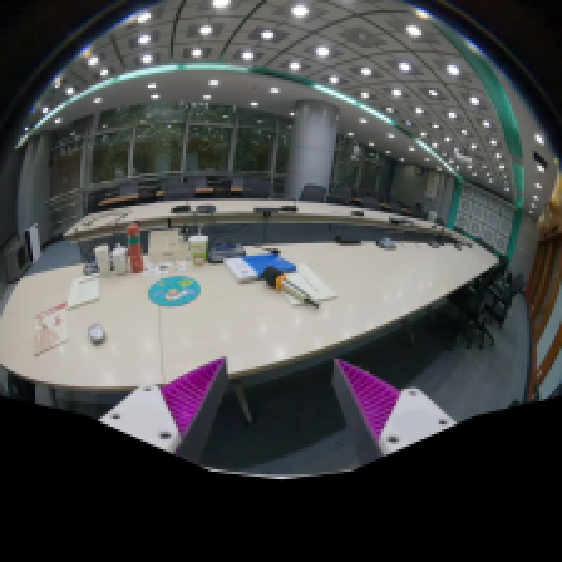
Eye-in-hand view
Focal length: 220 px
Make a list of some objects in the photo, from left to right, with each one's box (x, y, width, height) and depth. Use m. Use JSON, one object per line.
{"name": "white bottle", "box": [95, 246, 15, 30], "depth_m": 0.732}
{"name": "white bottle", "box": [110, 243, 18, 33], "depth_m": 0.783}
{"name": "black office chair", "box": [118, 181, 20, 15], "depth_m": 3.429}
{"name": "red bottle", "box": [125, 223, 18, 50], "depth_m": 0.791}
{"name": "round teal mouse pad", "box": [148, 276, 53, 30], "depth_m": 0.792}
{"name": "black office chair", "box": [161, 178, 35, 23], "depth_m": 2.730}
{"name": "black office chair", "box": [241, 176, 30, 22], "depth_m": 3.673}
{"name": "blue folder", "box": [243, 253, 53, 23], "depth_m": 1.063}
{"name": "white notepad", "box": [284, 263, 52, 41], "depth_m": 1.006}
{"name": "black office chair", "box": [299, 183, 27, 20], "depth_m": 4.029}
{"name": "black office chair", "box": [326, 188, 28, 18], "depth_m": 4.506}
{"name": "black office chair", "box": [361, 196, 20, 15], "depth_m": 4.002}

